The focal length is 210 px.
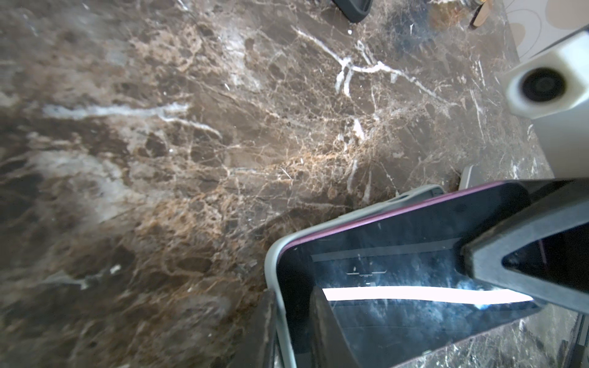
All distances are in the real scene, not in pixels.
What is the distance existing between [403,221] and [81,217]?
13.9 cm

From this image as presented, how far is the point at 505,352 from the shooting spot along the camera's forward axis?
21.2 centimetres

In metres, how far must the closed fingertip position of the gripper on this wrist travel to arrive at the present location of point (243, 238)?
0.035

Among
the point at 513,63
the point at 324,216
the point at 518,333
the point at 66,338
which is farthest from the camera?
the point at 513,63

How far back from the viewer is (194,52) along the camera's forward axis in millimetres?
103

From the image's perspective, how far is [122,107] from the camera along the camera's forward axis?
0.085m

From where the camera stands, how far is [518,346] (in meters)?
0.229

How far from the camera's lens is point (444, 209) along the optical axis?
0.365 ft

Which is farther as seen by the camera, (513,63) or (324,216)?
(513,63)

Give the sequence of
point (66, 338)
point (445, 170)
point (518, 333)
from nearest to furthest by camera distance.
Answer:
point (66, 338)
point (445, 170)
point (518, 333)

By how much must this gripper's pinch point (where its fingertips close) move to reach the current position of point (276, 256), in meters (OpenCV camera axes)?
(-0.006, -0.018, 0.006)

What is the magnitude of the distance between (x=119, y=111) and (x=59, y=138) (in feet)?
0.068

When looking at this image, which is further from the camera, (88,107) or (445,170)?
(445,170)

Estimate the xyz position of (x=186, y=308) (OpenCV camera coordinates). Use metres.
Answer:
(-0.044, 0.048, 0.086)

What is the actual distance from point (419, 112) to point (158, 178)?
220mm

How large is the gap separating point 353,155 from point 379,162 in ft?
0.089

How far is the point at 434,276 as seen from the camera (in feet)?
0.359

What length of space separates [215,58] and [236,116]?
0.030 m

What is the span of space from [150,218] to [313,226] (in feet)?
0.258

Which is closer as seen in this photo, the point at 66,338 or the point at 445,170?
the point at 66,338

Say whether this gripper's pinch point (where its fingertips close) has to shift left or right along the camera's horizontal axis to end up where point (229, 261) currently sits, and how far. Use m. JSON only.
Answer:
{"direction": "left", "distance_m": 0.028}

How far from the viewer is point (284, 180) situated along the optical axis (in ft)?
0.382

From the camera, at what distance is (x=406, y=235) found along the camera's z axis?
0.108 metres

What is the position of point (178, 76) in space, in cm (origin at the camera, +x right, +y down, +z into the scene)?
(-5.3, -4.7, 9.7)

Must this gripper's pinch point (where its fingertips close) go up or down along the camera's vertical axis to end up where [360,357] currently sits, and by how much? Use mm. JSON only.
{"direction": "down", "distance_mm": 30}

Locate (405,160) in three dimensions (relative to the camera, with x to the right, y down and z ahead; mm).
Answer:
(96, -18, 175)

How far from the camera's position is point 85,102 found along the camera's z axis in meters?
0.079
